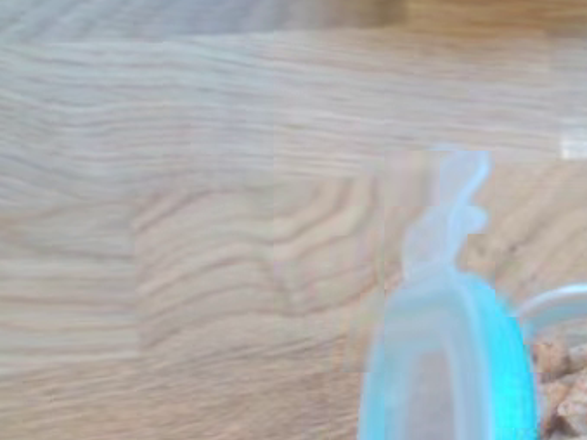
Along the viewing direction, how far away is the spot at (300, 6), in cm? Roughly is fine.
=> Around 35 cm.
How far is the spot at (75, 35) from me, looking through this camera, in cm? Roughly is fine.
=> I'd say 33 cm.
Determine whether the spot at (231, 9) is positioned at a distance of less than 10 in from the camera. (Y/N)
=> N.
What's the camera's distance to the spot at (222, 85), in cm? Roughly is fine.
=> Approximately 34 cm.
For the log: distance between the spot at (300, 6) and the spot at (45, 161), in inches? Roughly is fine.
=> It comes to 4 in.
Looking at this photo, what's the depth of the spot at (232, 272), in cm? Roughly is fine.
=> The depth is 33 cm.
